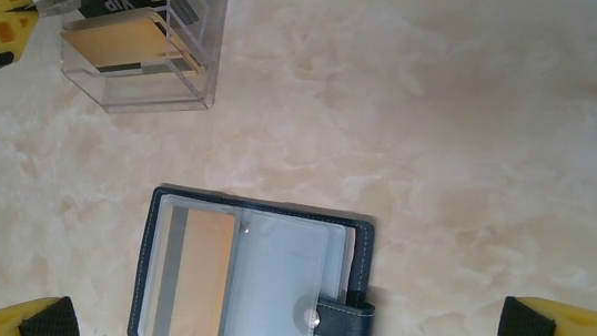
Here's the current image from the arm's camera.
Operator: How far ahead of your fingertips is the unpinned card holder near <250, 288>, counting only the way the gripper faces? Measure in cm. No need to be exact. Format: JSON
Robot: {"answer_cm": 12}
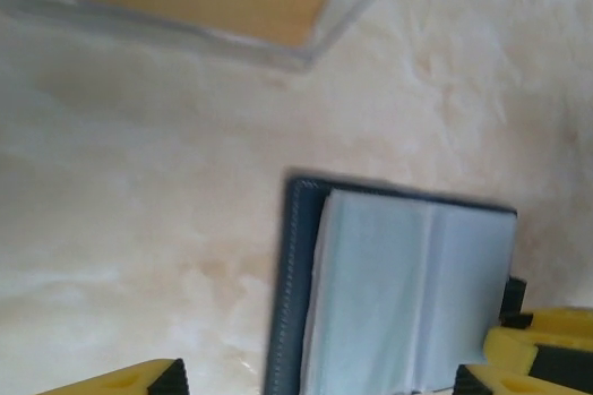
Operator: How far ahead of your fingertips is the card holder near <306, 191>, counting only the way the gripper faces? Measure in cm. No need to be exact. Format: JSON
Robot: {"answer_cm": 10}
